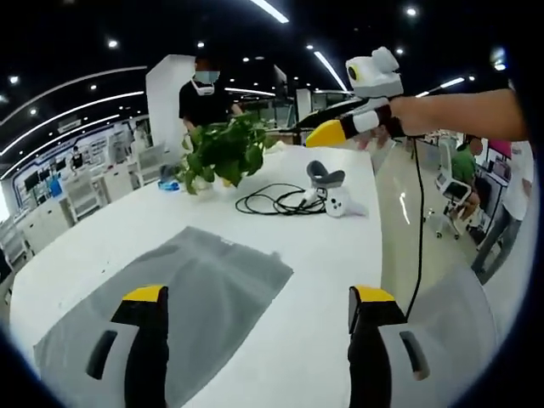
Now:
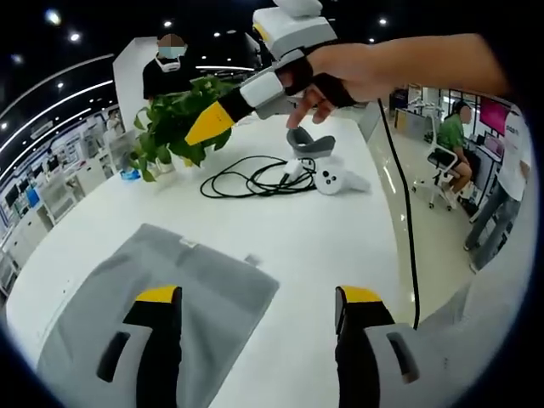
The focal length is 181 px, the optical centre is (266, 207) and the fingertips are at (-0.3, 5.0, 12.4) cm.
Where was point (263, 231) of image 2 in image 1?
[285, 238]
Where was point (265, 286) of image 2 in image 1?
[283, 271]
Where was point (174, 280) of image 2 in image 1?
[216, 265]
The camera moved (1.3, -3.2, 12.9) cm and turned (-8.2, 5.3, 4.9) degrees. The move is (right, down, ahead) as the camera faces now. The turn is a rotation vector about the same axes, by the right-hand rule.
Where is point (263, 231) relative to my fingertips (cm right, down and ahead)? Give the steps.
Same point in image 1: (285, 238)
Lens distortion: small
Corrected for the turn = (285, 238) rotated by (8.2, -5.3, -4.9) degrees = (269, 211)
Parallax in y = 211 - 231 = -20 px
Pixels from centre = 211 - 207 = 4 px
Depth = (focal length · move down - pixels from centre · move ahead) / parallax = (181 · (-3.2) - 4 · 12.9) / (-20) = (-579.2 - 51.6) / (-20) = -630.8 / (-20) = 31.5 cm
Right of the camera = (x - centre x) · depth / focal length = (263 - 266) · 31.5 / 181 = -0.5 cm
Down from the camera = (y - centre y) · depth / focal length = (231 - 207) · 31.5 / 181 = 4.2 cm
From the fingertips = (right, down, depth) - fingertips = (-0.5, 4.2, 31.5) - (-0.3, 5.0, 12.4) = (-0.2, -0.8, 19.1) cm
Between the fingers? no
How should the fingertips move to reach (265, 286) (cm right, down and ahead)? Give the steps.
Same point in image 1: (283, 271)
Lens distortion: small
Corrected for the turn = (283, 271) rotated by (8.2, -5.3, -4.9) degrees = (270, 242)
Parallax in y = 242 - 286 = -44 px
Pixels from centre = 242 - 207 = 35 px
Depth = (focal length · move down - pixels from centre · move ahead) / parallax = (181 · (-3.2) - 35 · 12.9) / (-44) = (-579.2 - 451.5) / (-44) = -1030.7 / (-44) = 23.4 cm
Right of the camera ≈ -0.1 cm
Down from the camera ≈ 10.8 cm
From the fingertips = (right, down, depth) - fingertips = (-0.1, 10.8, 23.4) - (-0.3, 5.0, 12.4) = (0.2, 5.8, 11.0) cm
Between the fingers? no
